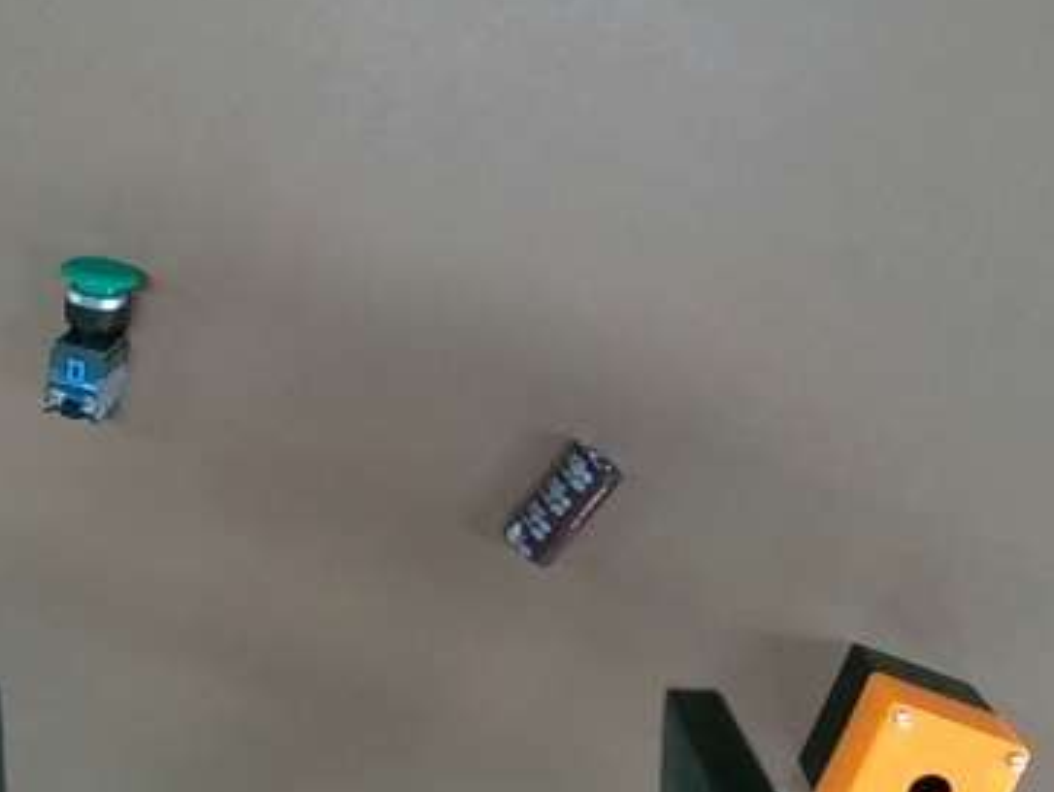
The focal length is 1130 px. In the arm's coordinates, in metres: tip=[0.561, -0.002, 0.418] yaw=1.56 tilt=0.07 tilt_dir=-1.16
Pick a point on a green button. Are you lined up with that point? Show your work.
Green button: pixel (88, 336)
Where the gripper would land: (442, 303)
Offset right in the image ~ -0.176 m
Offset up in the image ~ -0.011 m
Image right, in the arm's axes = (cos(yaw), sin(yaw)) = (cos(1.56), sin(1.56)) = (0.011, 1.000)
Image up, in the arm's axes = (-sin(yaw), cos(yaw)) = (-1.000, 0.011)
Move = offset right * image right + offset up * image up = -0.176 * (0.011, 1.000) + (-0.011) * (-1.000, 0.011) = (0.009, -0.176) m
Target = tip + move = (0.561, -0.002) + (0.009, -0.176) = (0.570, -0.178) m
Length of the move = sqrt(0.009**2 + (-0.176)**2) = 0.176 m
Lined up (within 0.02 m)? 0.176 >= 0.02, so no
